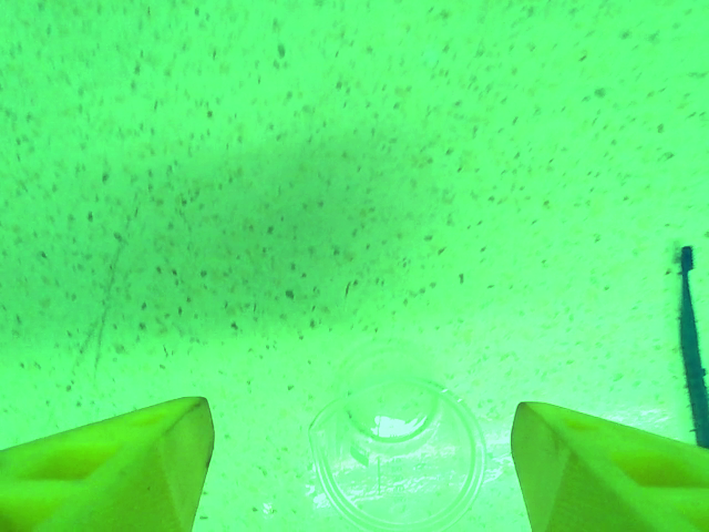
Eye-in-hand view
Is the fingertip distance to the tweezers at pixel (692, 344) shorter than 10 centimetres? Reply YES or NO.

NO

